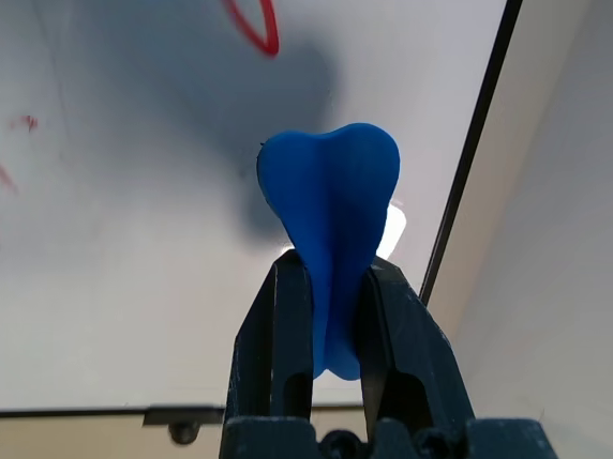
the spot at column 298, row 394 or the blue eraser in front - The spot at column 298, row 394.
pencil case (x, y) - No pencil case in view.
